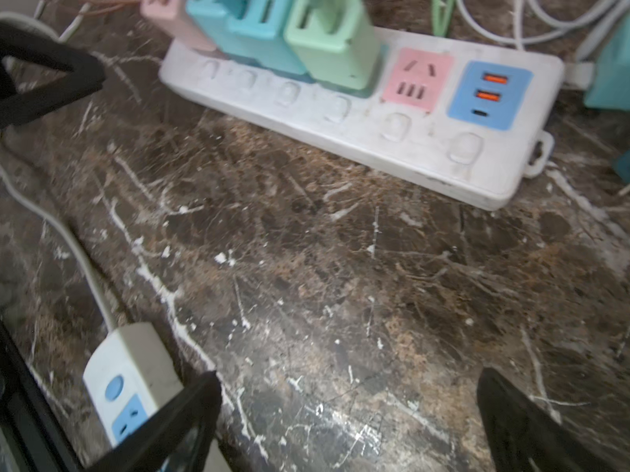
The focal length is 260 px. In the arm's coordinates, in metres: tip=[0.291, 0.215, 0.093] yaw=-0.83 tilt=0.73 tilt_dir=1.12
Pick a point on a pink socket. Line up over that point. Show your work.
Pink socket: pixel (416, 79)
Going straight down, the gripper lands at: (386, 342)
Gap right in the image ≈ 0.030 m
Gap up in the image ≈ 0.149 m
Image right, in the arm's axes = (cos(yaw), sin(yaw)) = (cos(-0.83), sin(-0.83)) = (0.675, -0.738)
Image up, in the arm's axes = (-sin(yaw), cos(yaw)) = (0.738, 0.675)
Move = gap right * image right + gap up * image up = 0.030 * (0.675, -0.738) + 0.149 * (0.738, 0.675) = (0.130, 0.078) m
Target = tip + move = (0.291, 0.215) + (0.130, 0.078) = (0.421, 0.293) m
Distance to move = sqrt(0.130^2 + 0.078^2) = 0.152 m
Lined up to begin with (within 0.02 m)? 0.152 >= 0.02, so no
